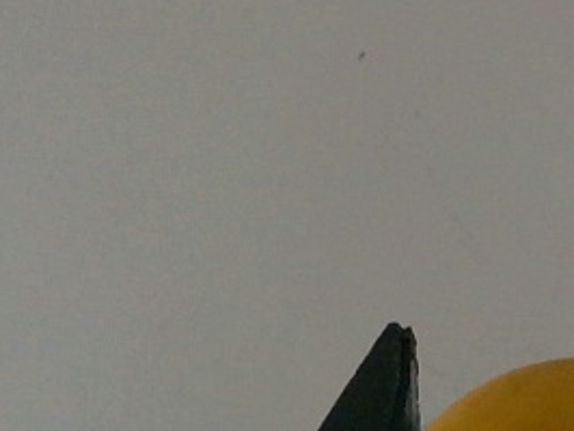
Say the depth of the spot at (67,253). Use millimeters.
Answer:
796
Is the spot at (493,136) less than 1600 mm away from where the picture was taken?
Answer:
yes
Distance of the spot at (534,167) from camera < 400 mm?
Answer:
no
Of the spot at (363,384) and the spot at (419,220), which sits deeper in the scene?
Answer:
spot at (419,220)
